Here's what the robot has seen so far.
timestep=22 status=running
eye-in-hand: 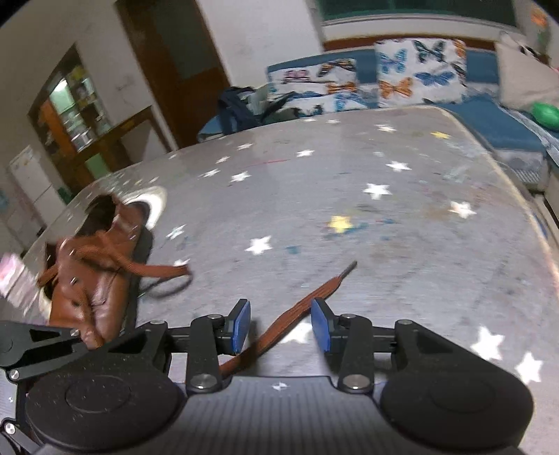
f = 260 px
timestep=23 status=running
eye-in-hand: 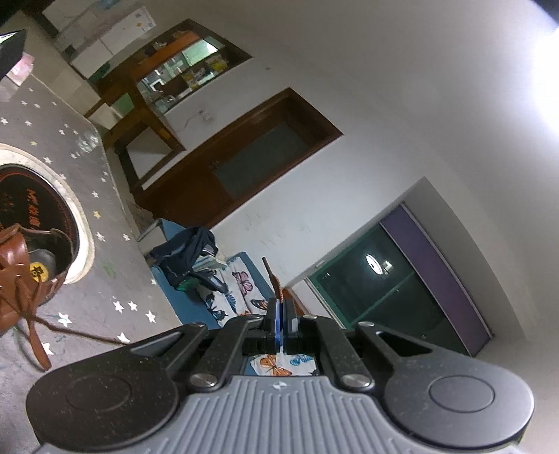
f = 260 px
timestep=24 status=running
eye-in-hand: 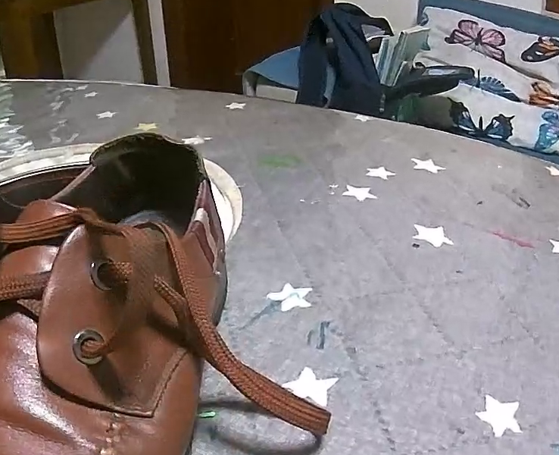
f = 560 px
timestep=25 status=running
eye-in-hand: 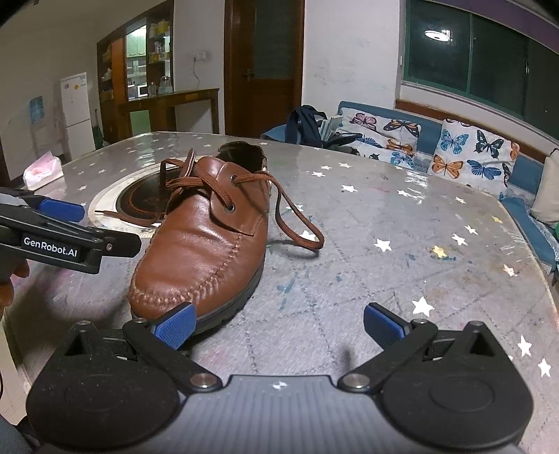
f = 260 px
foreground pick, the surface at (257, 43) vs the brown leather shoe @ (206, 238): the brown leather shoe @ (206, 238)
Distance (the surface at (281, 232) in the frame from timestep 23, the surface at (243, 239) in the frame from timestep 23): 13 inches
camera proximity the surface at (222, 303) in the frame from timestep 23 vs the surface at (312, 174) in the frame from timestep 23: the surface at (222, 303) in the frame from timestep 23
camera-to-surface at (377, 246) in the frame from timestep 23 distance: 103 inches
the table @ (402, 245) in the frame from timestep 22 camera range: 7 inches
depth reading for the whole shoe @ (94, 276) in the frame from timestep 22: 7 inches
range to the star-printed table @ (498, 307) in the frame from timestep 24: 12 inches
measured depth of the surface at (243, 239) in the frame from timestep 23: 85 inches
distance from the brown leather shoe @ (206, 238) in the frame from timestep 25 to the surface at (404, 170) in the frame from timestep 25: 19 inches
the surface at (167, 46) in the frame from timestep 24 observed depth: 101 inches
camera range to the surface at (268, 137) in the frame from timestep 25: 54 inches
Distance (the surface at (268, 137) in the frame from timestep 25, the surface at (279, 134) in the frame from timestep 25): 3 inches
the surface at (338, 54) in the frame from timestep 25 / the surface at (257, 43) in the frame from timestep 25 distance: 39 inches
